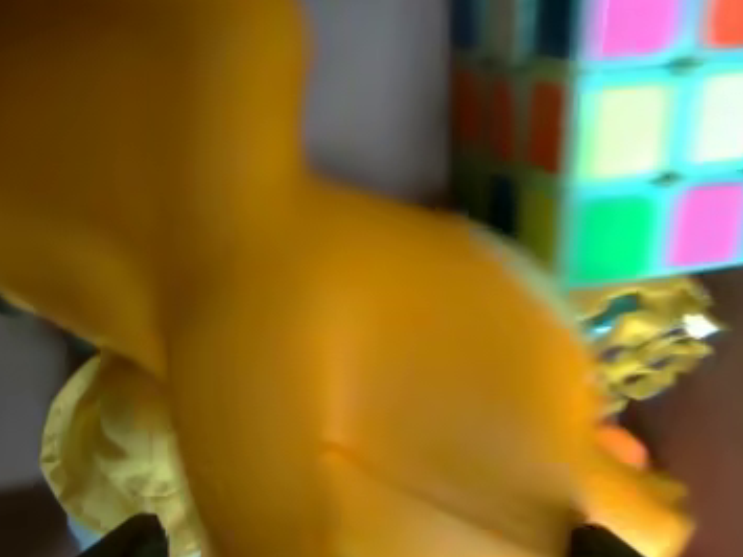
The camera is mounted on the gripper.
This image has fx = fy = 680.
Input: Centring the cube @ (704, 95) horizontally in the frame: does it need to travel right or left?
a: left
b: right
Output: a
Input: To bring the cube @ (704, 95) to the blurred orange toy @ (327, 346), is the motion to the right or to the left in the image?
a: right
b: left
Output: b
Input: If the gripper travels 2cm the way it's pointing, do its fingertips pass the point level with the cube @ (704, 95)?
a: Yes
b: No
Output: b
